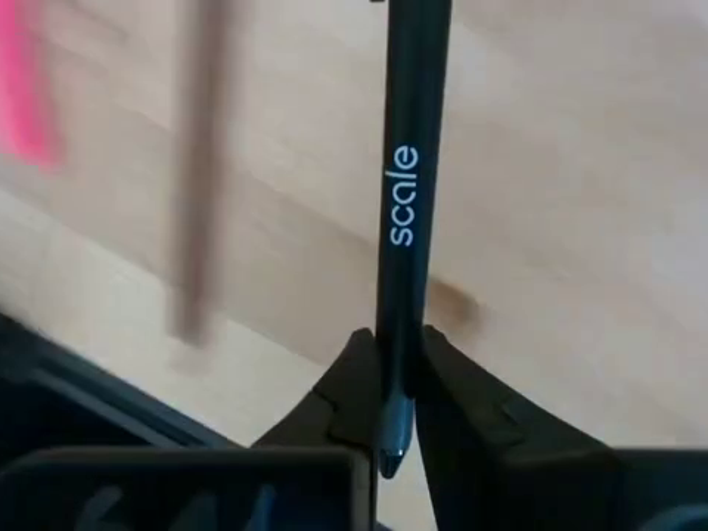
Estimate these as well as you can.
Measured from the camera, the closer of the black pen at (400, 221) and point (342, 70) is the black pen at (400, 221).
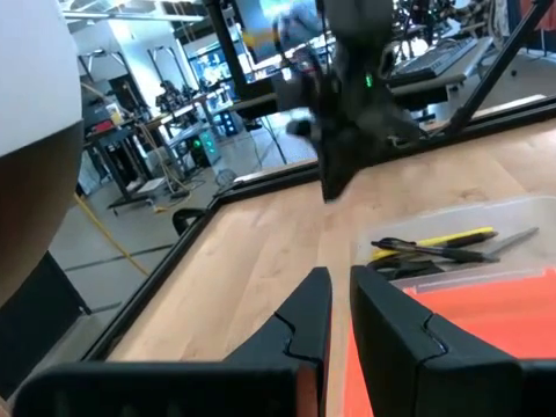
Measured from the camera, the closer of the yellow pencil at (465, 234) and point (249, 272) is the yellow pencil at (465, 234).
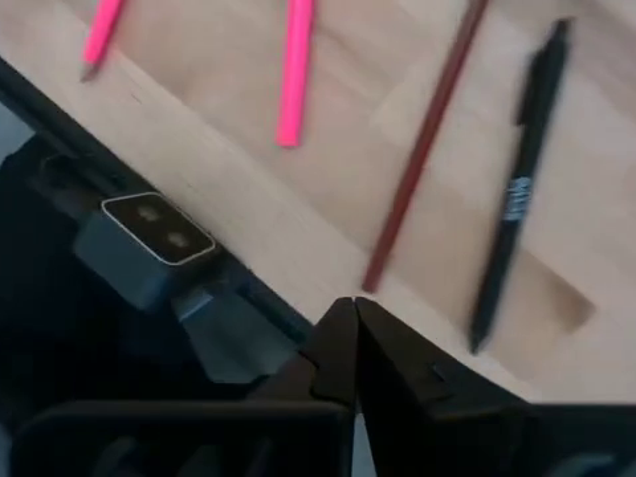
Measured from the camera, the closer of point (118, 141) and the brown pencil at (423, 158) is the brown pencil at (423, 158).
